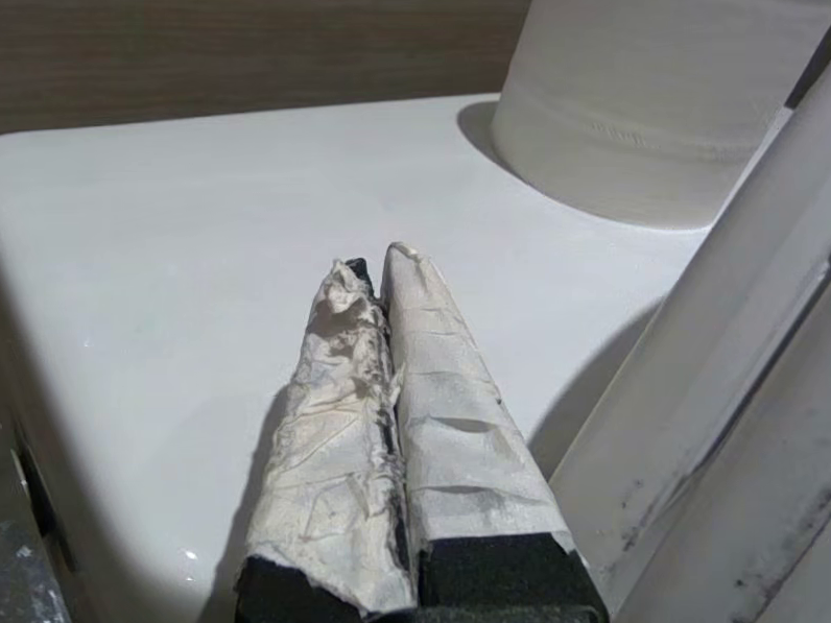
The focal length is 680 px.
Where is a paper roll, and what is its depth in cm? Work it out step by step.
Position in the image: (666, 66)
Edges: (531, 0), (791, 90)
Span in pixels = √((791 - 531)² + (90 - 0)²) = 275 px
Real span ≈ 8.3 cm
Distance = focal length · real span / span in pixels = 680 · 8.3 / 275 = 20.5 cm
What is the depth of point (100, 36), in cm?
28.9
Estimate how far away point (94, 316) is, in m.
0.145
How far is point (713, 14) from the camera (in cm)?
18.7
